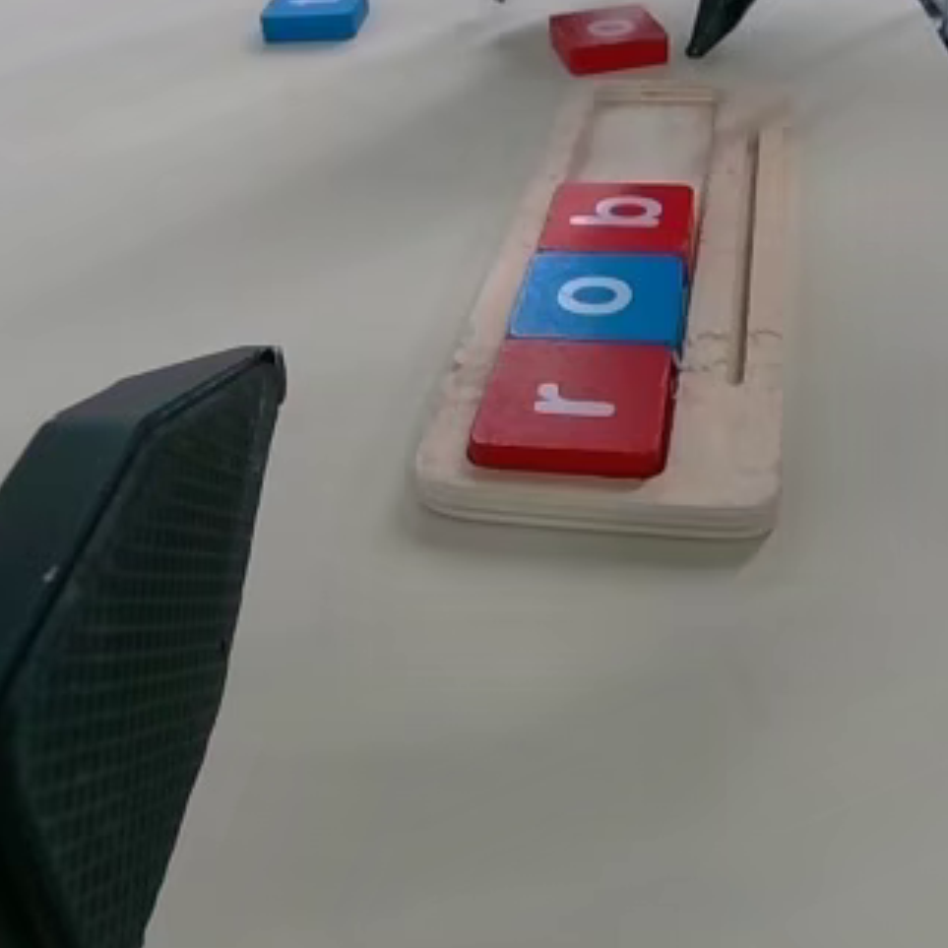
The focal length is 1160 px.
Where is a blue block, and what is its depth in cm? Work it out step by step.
Pixel: (624, 299)
Opposite edges: (520, 292), (682, 302)
Apparent size = √((682 − 520)² + (302 − 292)²) = 162 px
True size ≈ 3.1 cm
Distance = focal length × true size ÷ apparent size = 1160 × 3.1 ÷ 162 = 22.2 cm
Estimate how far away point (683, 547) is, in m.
0.178
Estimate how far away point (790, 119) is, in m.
0.292
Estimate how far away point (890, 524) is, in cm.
18.0
